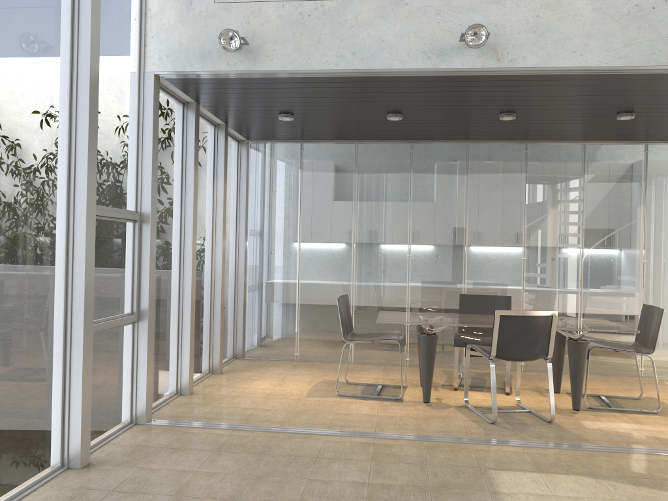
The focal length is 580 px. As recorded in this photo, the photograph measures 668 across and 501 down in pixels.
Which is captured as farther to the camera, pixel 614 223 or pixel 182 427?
pixel 614 223

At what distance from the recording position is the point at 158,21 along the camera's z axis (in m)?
4.42

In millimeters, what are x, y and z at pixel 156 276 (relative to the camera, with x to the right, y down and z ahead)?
(-1482, 221, 4839)

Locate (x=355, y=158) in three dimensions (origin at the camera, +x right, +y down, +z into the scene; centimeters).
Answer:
(26, -112, 704)

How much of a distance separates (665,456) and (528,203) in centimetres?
340

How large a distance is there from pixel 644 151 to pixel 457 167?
6.91ft

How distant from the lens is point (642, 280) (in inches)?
260

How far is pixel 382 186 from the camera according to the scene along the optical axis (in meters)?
6.98

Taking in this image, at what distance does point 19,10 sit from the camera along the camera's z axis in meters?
3.04

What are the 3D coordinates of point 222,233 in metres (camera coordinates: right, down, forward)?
(-1.20, -0.19, 6.24)

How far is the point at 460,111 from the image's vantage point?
17.8 feet

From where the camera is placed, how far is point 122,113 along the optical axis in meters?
4.18

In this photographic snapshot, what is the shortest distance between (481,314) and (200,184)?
3156 mm

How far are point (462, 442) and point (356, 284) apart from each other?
310 cm

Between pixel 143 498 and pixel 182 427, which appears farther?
pixel 182 427

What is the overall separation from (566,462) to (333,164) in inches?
171

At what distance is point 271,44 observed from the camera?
14.2ft

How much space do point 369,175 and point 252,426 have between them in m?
3.60

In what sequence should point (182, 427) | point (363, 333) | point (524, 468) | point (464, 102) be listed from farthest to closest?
point (363, 333), point (464, 102), point (182, 427), point (524, 468)

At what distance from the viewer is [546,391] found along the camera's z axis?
5798 mm

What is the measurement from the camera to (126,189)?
427 cm

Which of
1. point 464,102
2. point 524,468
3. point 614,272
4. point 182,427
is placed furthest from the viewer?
point 614,272

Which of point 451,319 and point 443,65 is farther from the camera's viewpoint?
point 451,319
